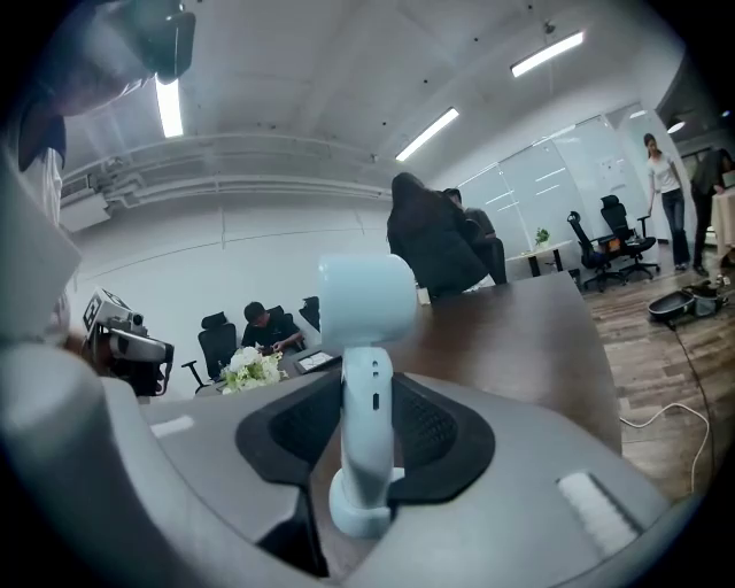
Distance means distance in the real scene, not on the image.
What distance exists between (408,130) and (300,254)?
10.143 feet

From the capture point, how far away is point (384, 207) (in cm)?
401.9

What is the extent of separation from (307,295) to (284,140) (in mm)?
2681

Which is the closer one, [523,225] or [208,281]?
[208,281]

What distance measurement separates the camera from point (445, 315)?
1.877 ft

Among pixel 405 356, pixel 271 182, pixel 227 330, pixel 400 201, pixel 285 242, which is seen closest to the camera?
pixel 405 356

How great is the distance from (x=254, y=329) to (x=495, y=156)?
4.51m

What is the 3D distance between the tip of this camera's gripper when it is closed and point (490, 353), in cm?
26.9

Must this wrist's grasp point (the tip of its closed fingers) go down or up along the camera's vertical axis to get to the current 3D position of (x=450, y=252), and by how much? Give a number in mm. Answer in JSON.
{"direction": "up", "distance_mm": 231}

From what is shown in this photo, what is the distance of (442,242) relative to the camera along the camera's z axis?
82.5 cm

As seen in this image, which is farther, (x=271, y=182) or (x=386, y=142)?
(x=386, y=142)

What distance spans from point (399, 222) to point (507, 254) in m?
2.85

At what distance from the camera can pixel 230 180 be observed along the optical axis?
1.66 meters

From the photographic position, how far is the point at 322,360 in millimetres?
471

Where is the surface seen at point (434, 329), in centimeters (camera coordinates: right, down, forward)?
(19.3, 12.0, 47.4)

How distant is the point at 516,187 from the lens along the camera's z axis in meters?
2.17

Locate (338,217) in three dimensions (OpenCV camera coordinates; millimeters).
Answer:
(-572, -1361, 3215)

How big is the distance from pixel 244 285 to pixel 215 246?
720 millimetres

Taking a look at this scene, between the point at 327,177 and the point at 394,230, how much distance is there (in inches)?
115.40

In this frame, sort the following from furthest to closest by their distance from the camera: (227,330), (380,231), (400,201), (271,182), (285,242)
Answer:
(380,231) > (285,242) > (271,182) > (227,330) > (400,201)

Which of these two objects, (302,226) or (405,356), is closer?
(405,356)

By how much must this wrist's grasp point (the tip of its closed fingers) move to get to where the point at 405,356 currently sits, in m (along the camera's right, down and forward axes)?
(0.092, 0.101, 0.258)

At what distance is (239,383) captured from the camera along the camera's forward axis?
0.928ft

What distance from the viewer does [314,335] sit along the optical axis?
2.47 metres

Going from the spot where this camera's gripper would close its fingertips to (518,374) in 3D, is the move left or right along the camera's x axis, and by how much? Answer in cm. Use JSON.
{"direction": "right", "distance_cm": 20.6}

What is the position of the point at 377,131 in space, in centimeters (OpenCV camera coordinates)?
(18.7, -303.0, 269.1)

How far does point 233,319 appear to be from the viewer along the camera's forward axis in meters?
1.94
